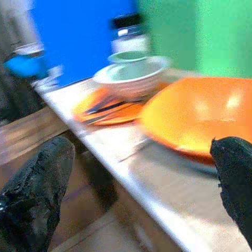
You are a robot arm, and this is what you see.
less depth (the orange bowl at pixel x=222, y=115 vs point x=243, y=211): point x=243, y=211
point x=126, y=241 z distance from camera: 83.0 cm
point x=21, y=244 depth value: 6.2 cm
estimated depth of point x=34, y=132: 80.2 cm
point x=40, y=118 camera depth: 87.7 cm
